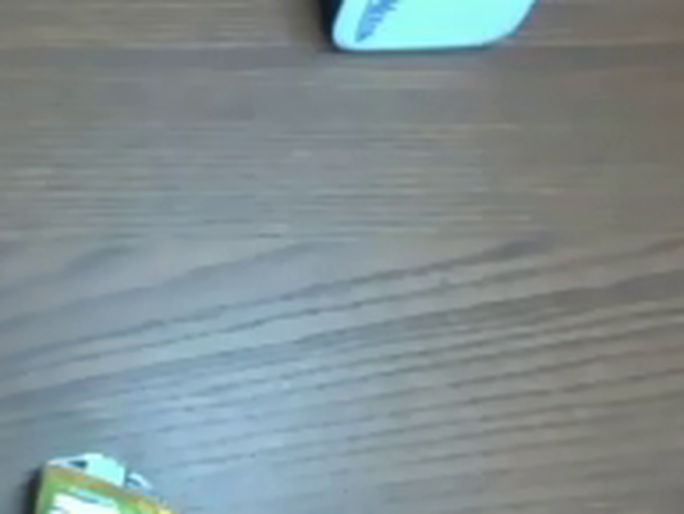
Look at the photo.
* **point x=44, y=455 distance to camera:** 45.1 centimeters
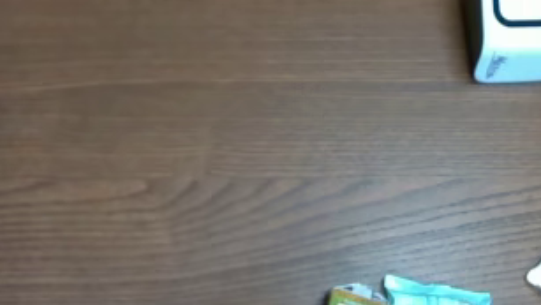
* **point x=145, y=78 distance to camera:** 53.0 centimeters
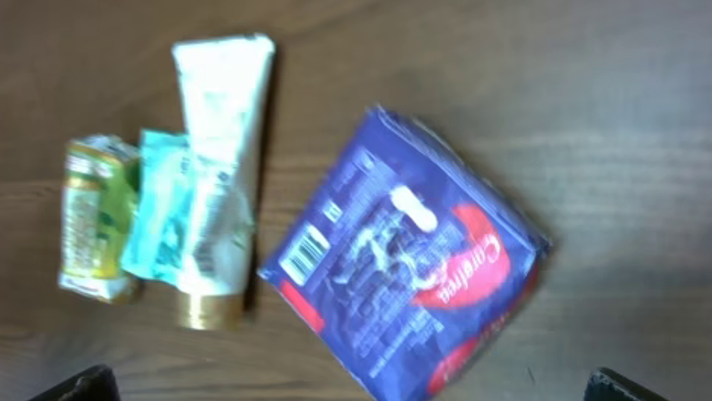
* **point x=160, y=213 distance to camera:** 38.7 centimeters
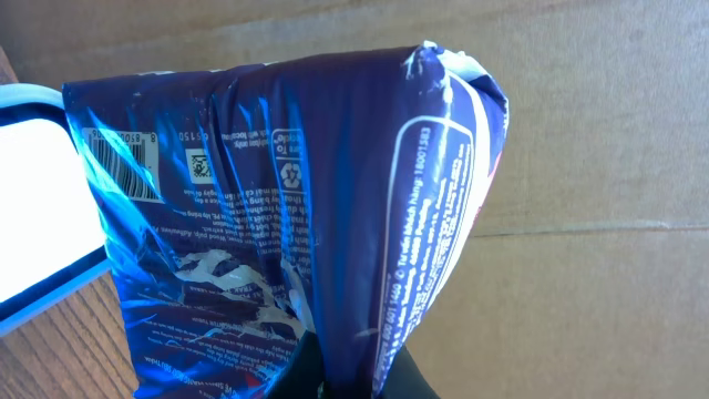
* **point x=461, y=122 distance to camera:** 6.1 centimeters
